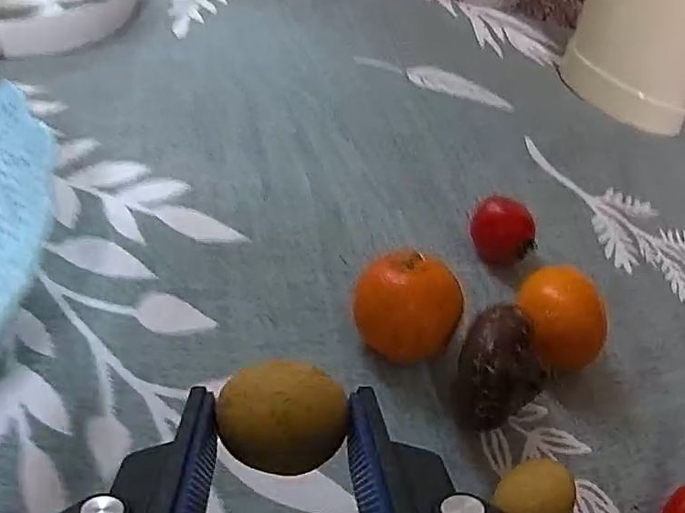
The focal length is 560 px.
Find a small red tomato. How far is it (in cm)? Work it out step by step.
Location: (503, 229)
Opposite edges: (484, 199), (520, 259)
Apparent span = sqrt((520 - 484)^2 + (259 - 199)^2) = 70 px
Real span: about 3.0 cm
Depth = focal length * real span / apparent span = 560 * 3.0 / 70 = 24.0 cm
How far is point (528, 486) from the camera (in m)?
0.141
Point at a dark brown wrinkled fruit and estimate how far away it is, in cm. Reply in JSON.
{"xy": [499, 373], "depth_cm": 15.6}
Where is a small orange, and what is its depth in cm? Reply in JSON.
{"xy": [564, 307], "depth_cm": 18.3}
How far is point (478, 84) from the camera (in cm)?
36.9
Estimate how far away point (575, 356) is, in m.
0.183
